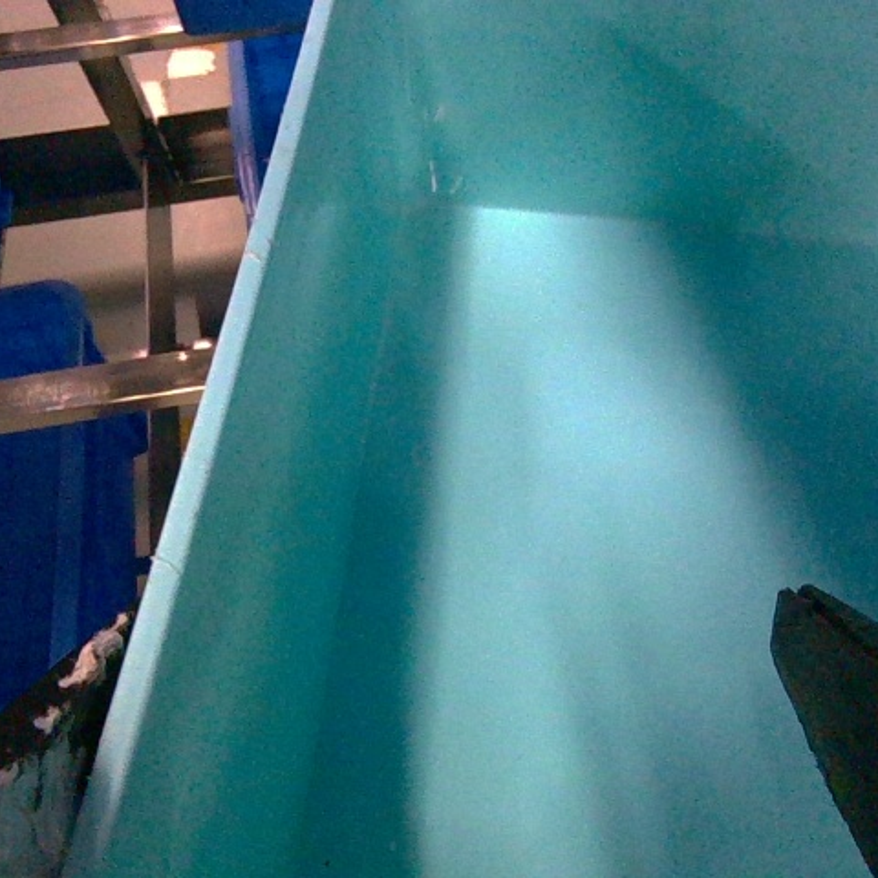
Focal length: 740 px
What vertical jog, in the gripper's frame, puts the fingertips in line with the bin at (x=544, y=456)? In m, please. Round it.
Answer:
Down by 0.04 m.
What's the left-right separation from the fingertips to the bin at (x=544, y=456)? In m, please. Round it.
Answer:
Right by 0.03 m.
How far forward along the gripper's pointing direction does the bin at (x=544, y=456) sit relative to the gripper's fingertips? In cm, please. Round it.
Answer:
~11 cm.
